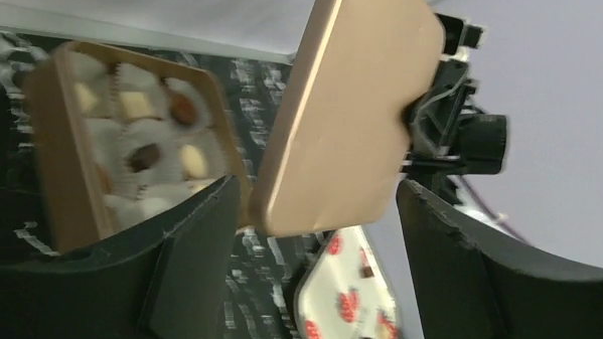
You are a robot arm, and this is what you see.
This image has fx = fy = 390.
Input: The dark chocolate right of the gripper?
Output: no
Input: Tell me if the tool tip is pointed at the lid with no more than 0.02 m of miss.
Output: no
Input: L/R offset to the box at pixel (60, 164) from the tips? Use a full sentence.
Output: Lining my fingers up with the box takes a sideways move of 0.191 m to the left.
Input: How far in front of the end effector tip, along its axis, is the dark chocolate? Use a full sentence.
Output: The approach-axis offset between the TCP and the dark chocolate is 0.139 m.
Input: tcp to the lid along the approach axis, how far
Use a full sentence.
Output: In the gripper's forward direction, the gap from the tips to the lid measures 0.095 m.
